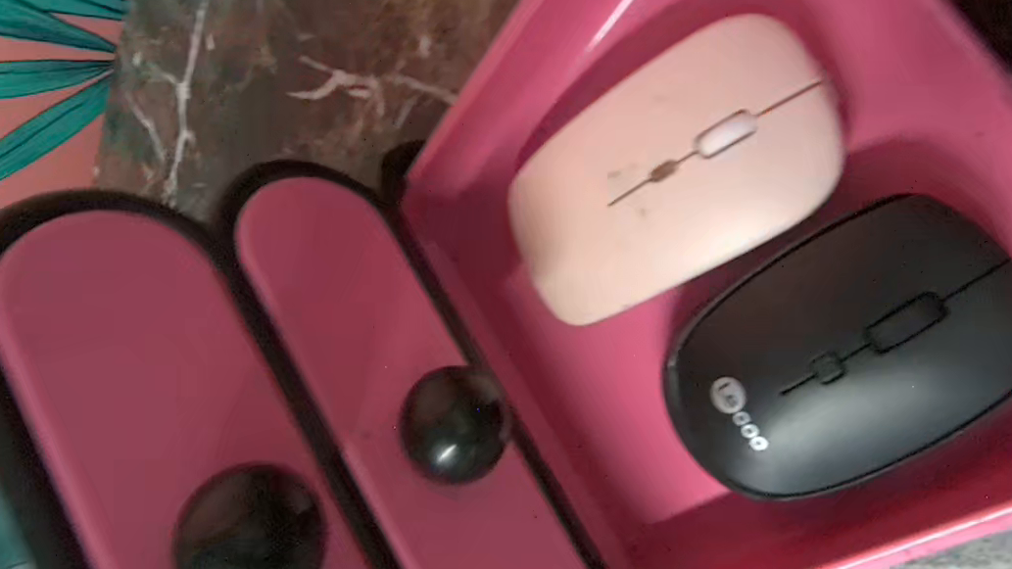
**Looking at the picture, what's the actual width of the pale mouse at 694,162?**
Roughly 5.6cm.

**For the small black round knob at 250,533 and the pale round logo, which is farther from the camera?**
The pale round logo.

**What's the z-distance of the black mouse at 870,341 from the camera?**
Roughly 16.3cm.

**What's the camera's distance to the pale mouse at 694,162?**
Roughly 18.1cm.

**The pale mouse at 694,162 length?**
Roughly 10.7cm.

